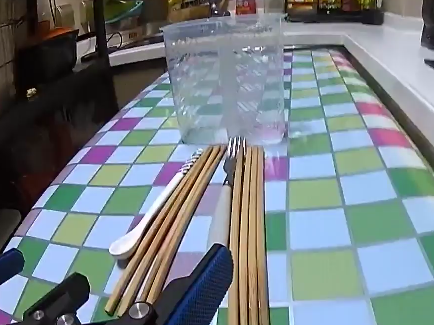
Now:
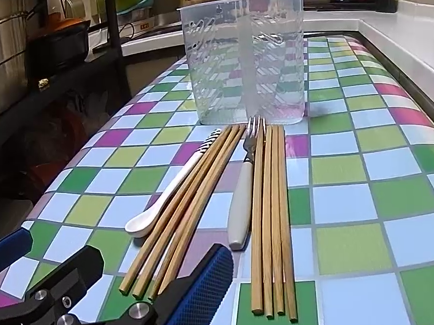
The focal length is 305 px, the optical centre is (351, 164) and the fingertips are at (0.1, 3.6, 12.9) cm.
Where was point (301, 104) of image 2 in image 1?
[281, 124]
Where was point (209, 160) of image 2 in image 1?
[190, 181]
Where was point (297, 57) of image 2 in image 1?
[278, 74]
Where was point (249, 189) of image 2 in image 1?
[228, 213]
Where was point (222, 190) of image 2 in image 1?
[202, 213]
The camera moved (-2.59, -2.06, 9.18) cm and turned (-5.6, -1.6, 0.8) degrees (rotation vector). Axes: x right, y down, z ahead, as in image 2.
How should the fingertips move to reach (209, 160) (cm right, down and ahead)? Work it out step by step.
In image 1: (190, 181)
Lens distortion: too large to triangulate
Depth by eye ≈ 28.5 cm
Right of the camera ≈ -14.3 cm
Down from the camera ≈ -0.4 cm
From the fingertips = (right, down, depth) - fingertips = (-14.3, -0.4, 28.5) - (0.1, 3.6, 12.9) = (-14.4, -4.0, 15.6) cm
If I closed now, would that point be between the fingertips? no
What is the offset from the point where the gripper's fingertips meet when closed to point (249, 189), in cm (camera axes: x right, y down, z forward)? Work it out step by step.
In image 1: (228, 213)
Lens distortion: too large to triangulate
Depth by eye ≈ 24.0 cm
Right of the camera ≈ -8.3 cm
Down from the camera ≈ 2.1 cm
From the fingertips = (right, down, depth) - fingertips = (-8.3, 2.1, 24.0) - (0.1, 3.6, 12.9) = (-8.4, -1.5, 11.1) cm
If I closed now, would that point be between the fingertips? no
